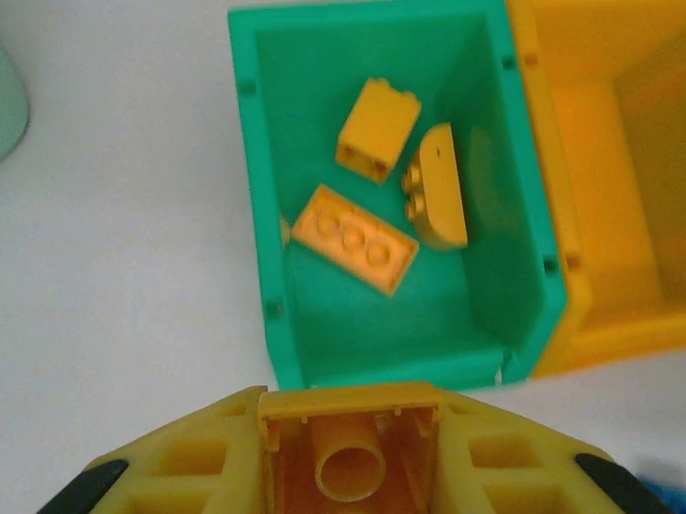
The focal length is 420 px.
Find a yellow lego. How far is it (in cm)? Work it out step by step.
Location: (384, 115)
Edges: (356, 171), (396, 91)
Span in pixels = √((396 - 356)² + (171 - 91)²) = 89 px
Actual span ≈ 4.7 cm
Distance from the camera = focal length · actual span / span in pixels = 420 · 4.7 / 89 = 22.2 cm
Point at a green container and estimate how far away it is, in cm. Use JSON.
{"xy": [473, 313], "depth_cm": 23.8}
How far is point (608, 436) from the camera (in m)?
0.244
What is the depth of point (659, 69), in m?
0.235
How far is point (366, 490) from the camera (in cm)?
7.6
